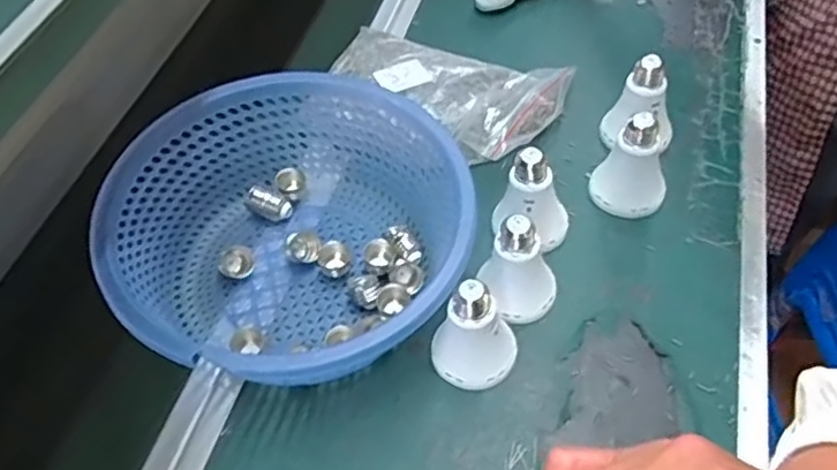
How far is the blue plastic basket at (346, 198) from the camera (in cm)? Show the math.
Edge pixels: (88, 226), (476, 226)
Real size ≈ 30.9 cm
Size in the image = 476 − 88 = 388 px
Focal length ≈ 710 px
Depth = focal length × real size / size in the image = 710 × 30.9 / 388 = 56.5 cm
